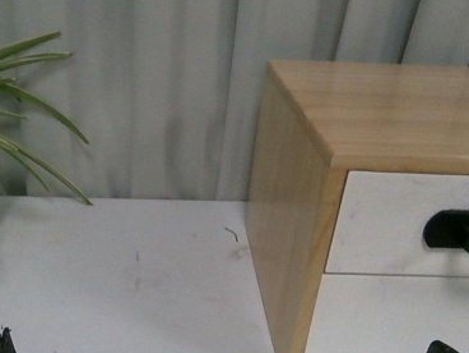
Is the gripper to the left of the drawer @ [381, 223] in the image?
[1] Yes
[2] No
[1] Yes
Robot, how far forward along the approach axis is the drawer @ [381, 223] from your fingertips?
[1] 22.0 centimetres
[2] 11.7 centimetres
[1] 22.0 centimetres
